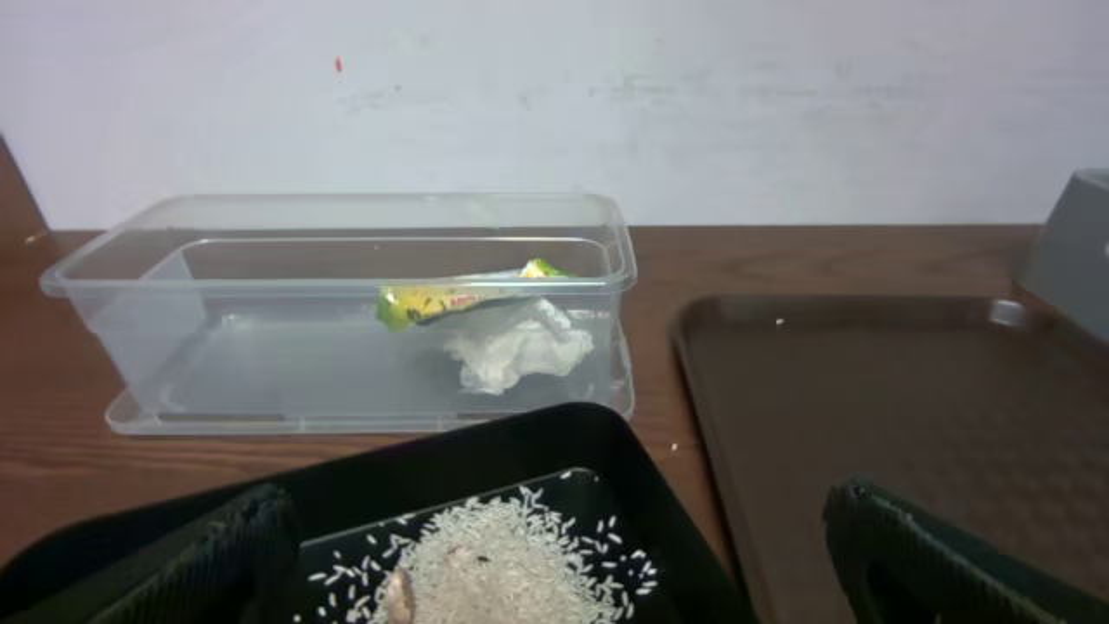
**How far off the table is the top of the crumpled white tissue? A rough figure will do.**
About 7 centimeters.

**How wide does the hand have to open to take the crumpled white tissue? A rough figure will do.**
About 7 centimeters.

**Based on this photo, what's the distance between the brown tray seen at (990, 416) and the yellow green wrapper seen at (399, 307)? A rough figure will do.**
About 37 centimeters.

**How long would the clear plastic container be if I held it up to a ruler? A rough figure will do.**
About 30 centimeters.

